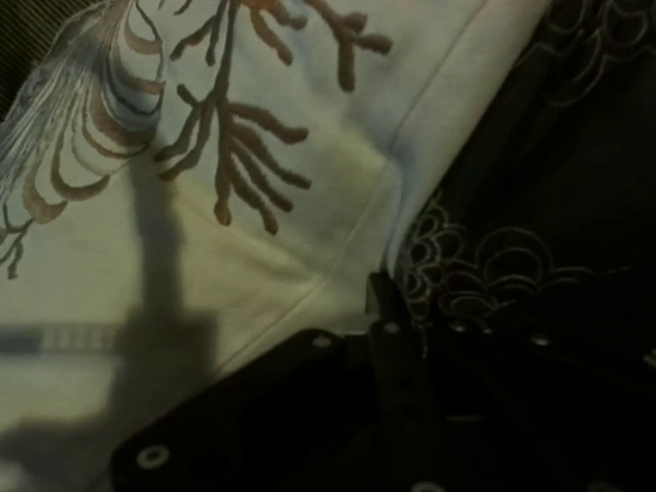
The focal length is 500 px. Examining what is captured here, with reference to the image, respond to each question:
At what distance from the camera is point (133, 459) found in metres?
0.081

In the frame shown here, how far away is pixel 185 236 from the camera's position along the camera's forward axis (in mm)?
167

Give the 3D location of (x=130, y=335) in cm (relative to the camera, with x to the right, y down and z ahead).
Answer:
(-6.2, 2.8, 15.6)

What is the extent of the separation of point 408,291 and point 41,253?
12.8 cm

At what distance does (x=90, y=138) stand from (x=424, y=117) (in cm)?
13.1

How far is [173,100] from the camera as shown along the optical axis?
0.583 feet

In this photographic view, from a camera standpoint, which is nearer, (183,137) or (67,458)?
(67,458)

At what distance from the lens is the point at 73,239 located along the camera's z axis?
172 mm

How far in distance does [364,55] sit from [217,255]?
3.04 inches

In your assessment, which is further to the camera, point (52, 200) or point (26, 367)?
point (52, 200)

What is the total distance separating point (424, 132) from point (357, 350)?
63mm

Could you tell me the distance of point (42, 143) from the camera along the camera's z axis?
210 millimetres

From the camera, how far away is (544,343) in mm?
120

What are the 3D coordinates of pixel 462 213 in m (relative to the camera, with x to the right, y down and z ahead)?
(0.040, -0.009, 0.148)

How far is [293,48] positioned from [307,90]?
0.043 feet

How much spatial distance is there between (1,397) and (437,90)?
16.0 centimetres

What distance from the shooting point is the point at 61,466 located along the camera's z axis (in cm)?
14.2

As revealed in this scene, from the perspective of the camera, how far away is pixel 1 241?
7.35 inches

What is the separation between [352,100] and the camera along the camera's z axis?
0.481 ft

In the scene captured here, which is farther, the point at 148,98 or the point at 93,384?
the point at 148,98

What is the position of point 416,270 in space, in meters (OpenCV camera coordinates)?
(0.026, 0.007, 0.151)
